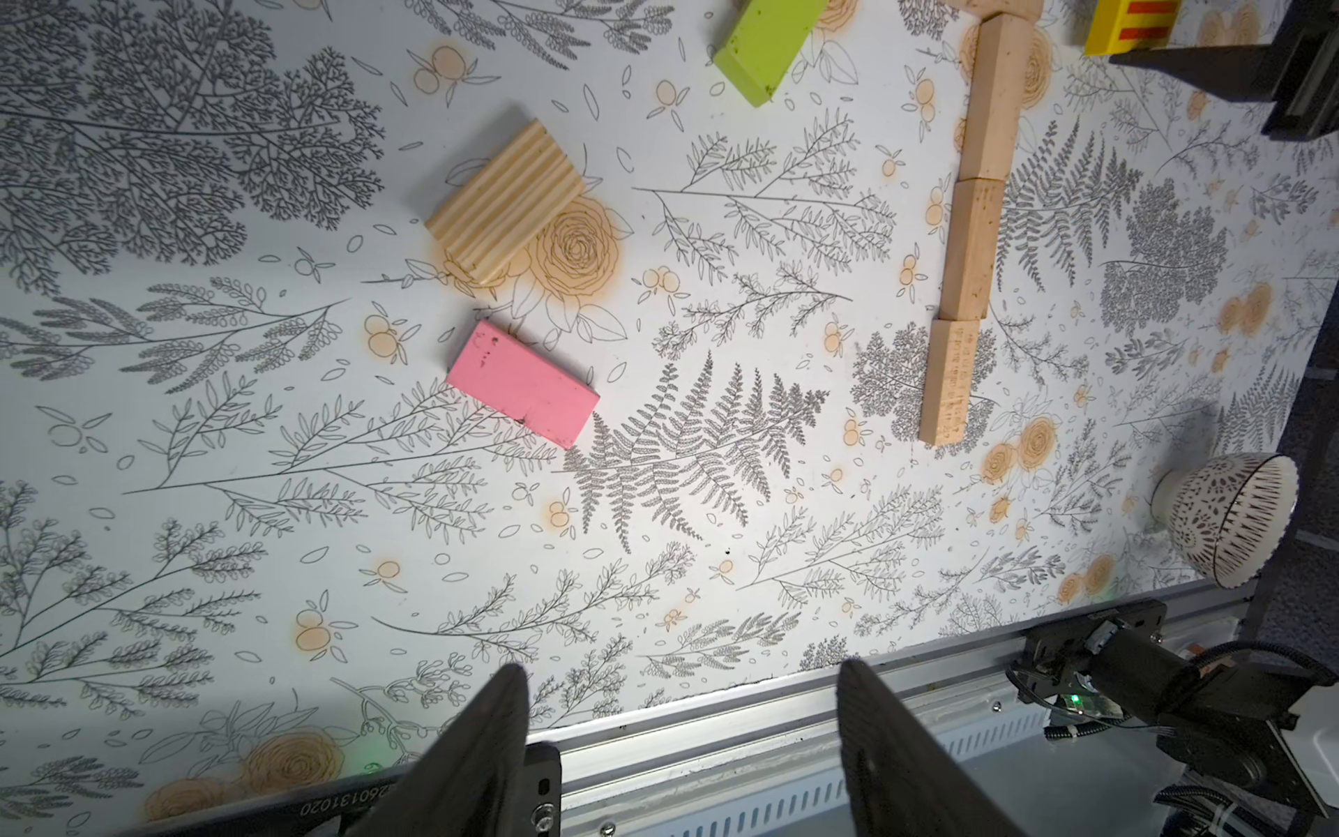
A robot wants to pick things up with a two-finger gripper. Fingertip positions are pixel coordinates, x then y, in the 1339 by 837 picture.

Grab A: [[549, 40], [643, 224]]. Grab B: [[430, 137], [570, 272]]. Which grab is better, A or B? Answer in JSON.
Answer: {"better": "B", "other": "misses"}

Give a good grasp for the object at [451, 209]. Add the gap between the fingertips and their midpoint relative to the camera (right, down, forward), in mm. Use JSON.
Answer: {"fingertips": [[459, 149], [552, 261]], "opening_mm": 52, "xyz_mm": [-71, -82, 198]}

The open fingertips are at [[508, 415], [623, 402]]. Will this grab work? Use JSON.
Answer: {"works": false, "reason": "finger_hits_object"}

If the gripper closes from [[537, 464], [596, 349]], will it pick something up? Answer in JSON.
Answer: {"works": true}

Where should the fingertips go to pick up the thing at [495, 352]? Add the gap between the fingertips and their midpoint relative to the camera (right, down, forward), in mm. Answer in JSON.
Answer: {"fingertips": [[497, 432], [555, 333]], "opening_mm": 51, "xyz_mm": [-69, -14, 217]}

